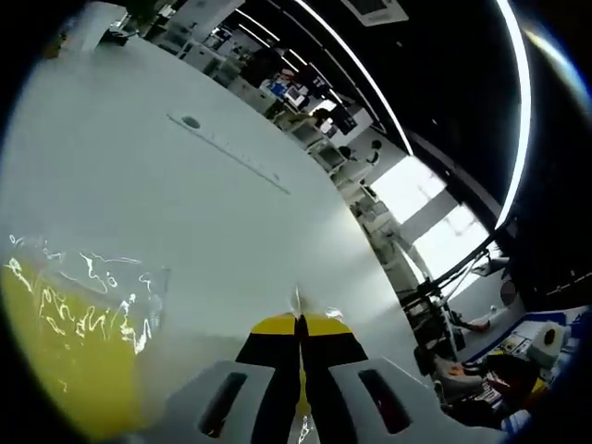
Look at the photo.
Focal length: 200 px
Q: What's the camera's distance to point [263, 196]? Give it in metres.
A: 0.32 metres
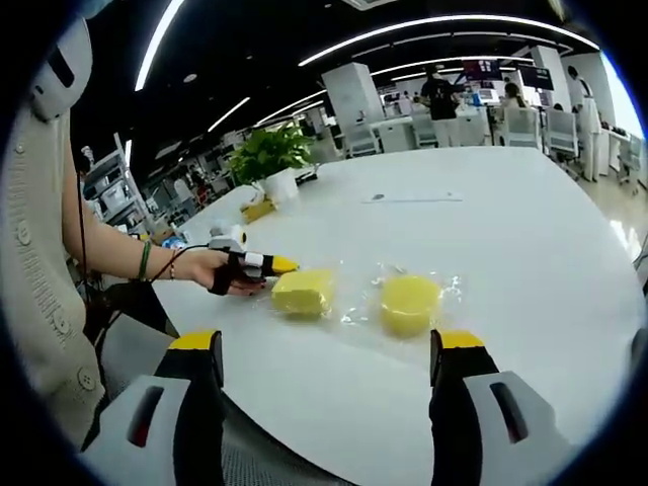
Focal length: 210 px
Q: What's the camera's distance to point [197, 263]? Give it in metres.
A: 0.34 metres
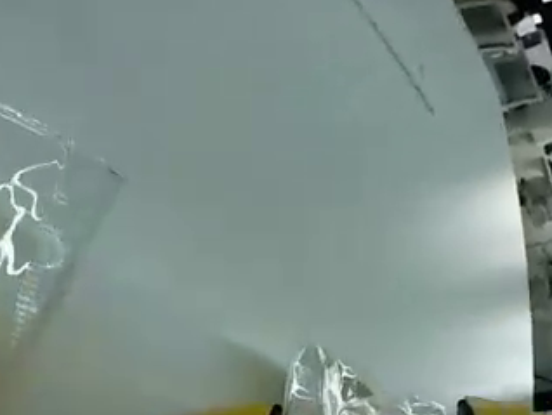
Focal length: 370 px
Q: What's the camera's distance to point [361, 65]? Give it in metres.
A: 0.25 metres
